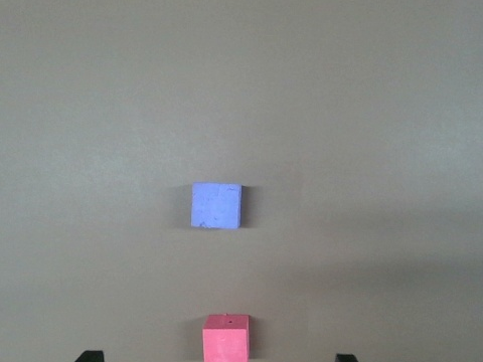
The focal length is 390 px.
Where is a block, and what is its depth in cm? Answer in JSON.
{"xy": [226, 347], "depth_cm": 53.0}
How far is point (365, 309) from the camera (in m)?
0.575
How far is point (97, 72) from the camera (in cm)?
55.7
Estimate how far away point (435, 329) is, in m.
0.574
